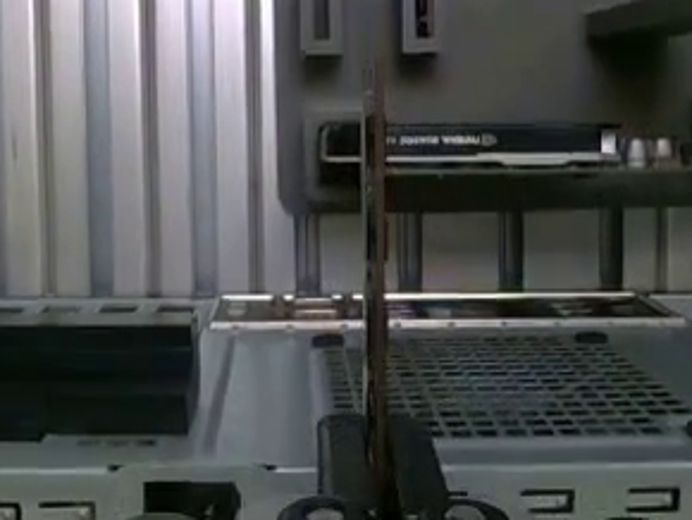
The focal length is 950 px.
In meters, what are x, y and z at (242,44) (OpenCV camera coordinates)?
(-0.039, -0.081, 0.345)

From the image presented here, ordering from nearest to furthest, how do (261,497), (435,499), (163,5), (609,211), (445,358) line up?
(435,499) < (261,497) < (445,358) < (163,5) < (609,211)

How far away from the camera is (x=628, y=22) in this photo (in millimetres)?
307

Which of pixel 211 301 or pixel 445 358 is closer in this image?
pixel 445 358

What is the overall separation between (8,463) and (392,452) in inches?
3.46

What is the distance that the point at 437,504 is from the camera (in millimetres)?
129

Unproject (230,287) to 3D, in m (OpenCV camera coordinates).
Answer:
(-0.044, 0.010, 0.359)

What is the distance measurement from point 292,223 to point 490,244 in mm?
76

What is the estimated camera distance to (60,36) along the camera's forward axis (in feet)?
1.115

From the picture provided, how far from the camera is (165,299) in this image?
35.5 centimetres

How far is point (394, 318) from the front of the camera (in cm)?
32.3

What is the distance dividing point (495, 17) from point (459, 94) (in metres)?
0.031

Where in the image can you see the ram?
(373, 265)

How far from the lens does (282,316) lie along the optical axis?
1.071 ft

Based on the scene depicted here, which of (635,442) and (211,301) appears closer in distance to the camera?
(635,442)

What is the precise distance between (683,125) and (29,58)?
24.7cm

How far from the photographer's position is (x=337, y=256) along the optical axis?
0.361 meters

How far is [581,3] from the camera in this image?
13.67 inches
